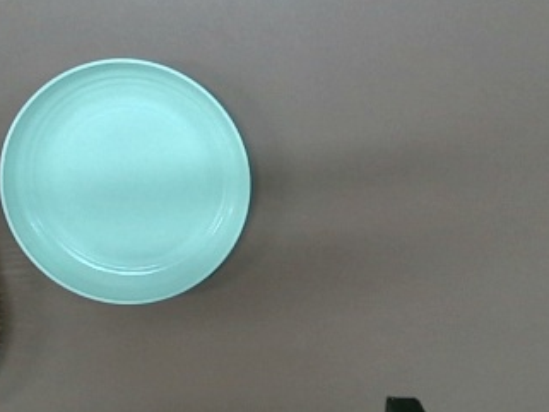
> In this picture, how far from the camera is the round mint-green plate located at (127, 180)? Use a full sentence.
From the viewpoint of this photo, the round mint-green plate located at (127, 180) is 534 millimeters away.
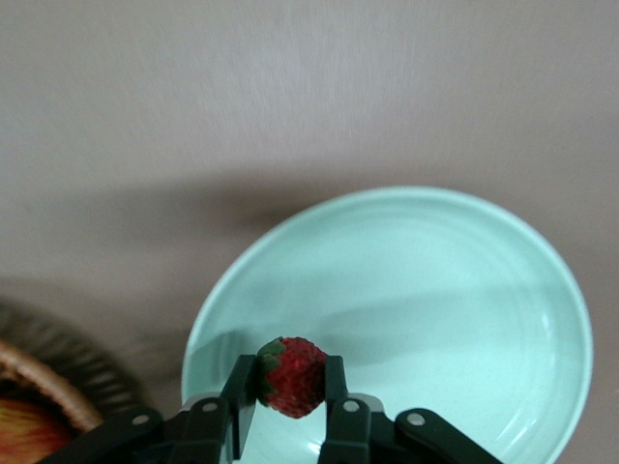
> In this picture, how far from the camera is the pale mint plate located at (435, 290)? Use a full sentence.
From the viewpoint of this photo, the pale mint plate located at (435, 290) is 191 millimeters away.
